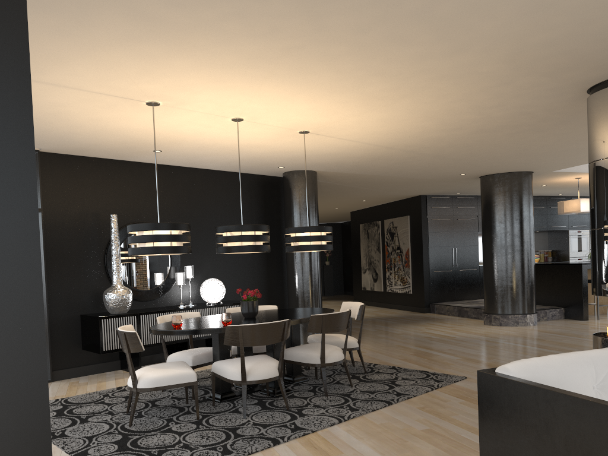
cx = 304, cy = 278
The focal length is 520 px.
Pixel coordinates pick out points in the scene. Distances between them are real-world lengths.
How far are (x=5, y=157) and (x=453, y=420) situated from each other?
3.72m

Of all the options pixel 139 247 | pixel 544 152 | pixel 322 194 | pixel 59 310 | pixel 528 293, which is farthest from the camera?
pixel 322 194

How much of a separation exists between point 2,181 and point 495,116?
5.21 meters

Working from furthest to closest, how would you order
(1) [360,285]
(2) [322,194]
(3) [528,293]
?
(1) [360,285] → (2) [322,194] → (3) [528,293]

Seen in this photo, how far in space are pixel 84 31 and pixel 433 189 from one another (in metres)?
9.06

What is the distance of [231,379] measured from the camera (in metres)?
4.46

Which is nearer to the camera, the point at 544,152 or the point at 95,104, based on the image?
the point at 95,104

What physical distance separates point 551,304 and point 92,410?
8.84 metres

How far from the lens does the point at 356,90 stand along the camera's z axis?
4448 millimetres

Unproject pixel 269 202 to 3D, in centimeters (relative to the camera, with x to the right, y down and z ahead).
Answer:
(-57, -123, 855)

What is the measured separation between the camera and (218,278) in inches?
310

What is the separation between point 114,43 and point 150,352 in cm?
463

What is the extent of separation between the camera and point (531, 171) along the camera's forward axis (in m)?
9.28

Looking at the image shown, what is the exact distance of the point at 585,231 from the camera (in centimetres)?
1383

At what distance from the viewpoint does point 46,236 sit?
20.4 ft

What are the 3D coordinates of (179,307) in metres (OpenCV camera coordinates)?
(-1.67, 0.39, 7.02)

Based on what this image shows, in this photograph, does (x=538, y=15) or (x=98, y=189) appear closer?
(x=538, y=15)

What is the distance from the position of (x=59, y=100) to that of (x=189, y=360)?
2563 mm

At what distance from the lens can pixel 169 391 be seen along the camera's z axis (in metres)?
5.43

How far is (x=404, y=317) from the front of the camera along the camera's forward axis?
1149 cm

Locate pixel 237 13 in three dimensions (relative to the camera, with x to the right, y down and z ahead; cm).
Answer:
(-38, -151, 300)

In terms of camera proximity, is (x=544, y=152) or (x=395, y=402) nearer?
(x=395, y=402)

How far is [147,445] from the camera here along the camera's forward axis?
12.5 ft
